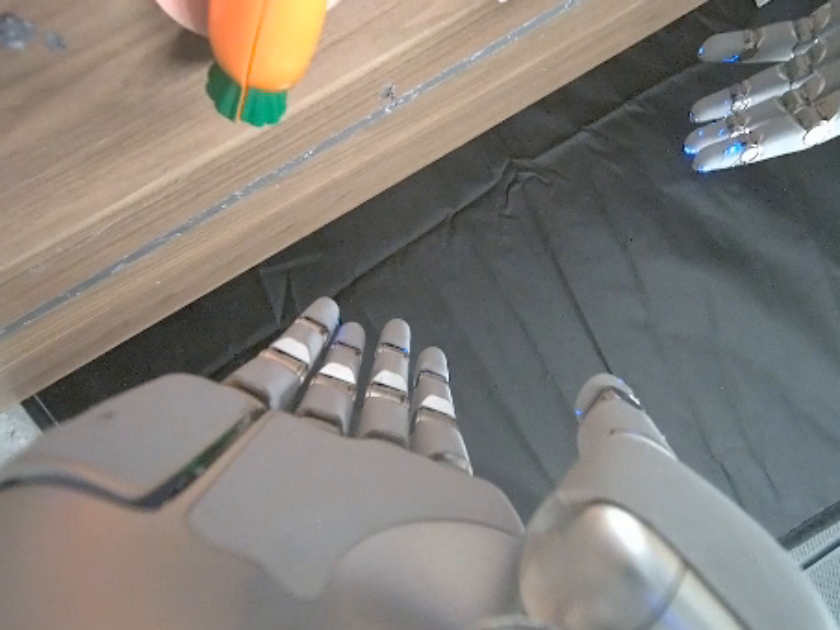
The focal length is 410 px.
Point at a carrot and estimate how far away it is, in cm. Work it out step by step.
Position in the image: (264, 45)
Edges: (214, 62), (309, 64)
Size in the image = sqrt((309 - 214)**2 + (64 - 62)**2) = 95 px
True size ~ 3.4 cm
Distance = focal length * true size / size in the image = 410 * 3.4 / 95 = 14.7 cm
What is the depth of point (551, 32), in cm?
39.8
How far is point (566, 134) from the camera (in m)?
0.610
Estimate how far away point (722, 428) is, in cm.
67.0
